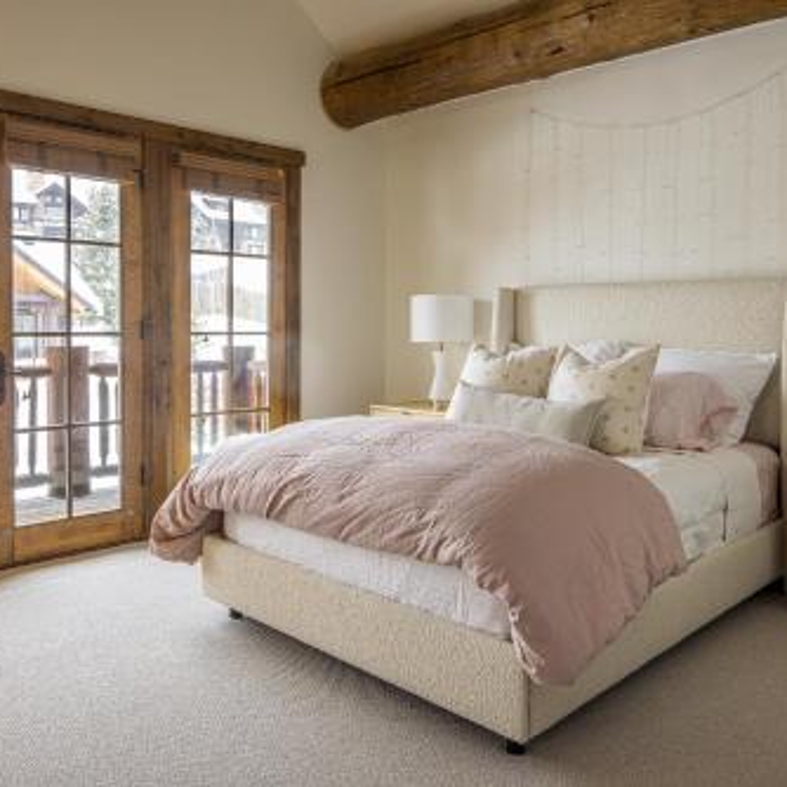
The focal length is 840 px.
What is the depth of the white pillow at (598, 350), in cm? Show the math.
Endpoints: (569, 347), (628, 343)
Physical span: about 27.4 cm
Span in the image = sqrt((628 - 569)^2 + (347 - 343)^2) = 59 px
Distance from the camera = focal length * physical span / span in the image = 840 * 27.4 / 59 = 390.1 cm
